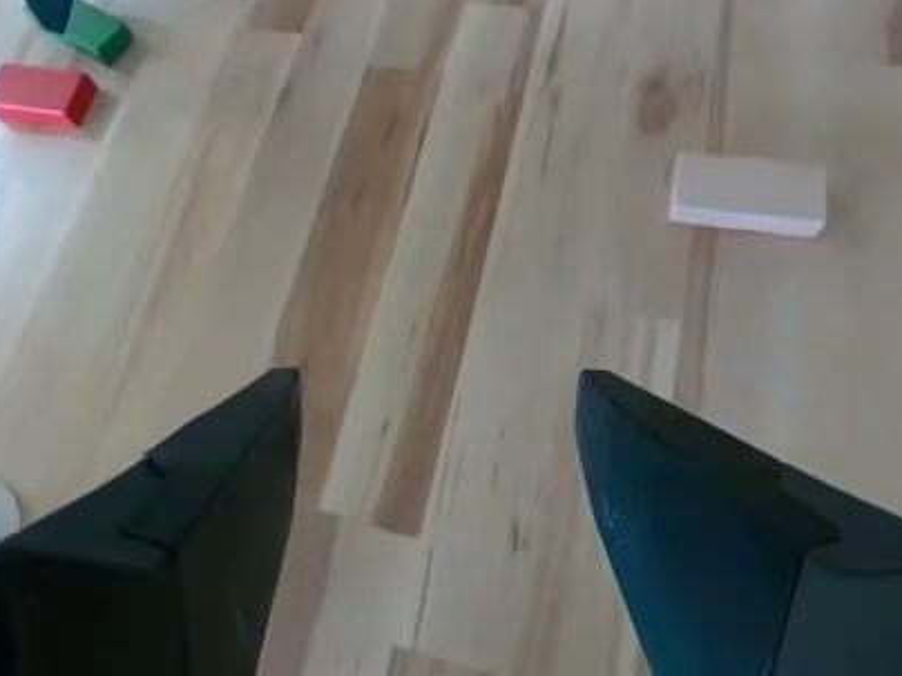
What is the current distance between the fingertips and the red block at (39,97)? 0.393 meters
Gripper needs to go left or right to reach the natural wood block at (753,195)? right
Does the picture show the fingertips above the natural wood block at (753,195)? no
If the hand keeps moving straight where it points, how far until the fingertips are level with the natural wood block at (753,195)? 0.208 meters
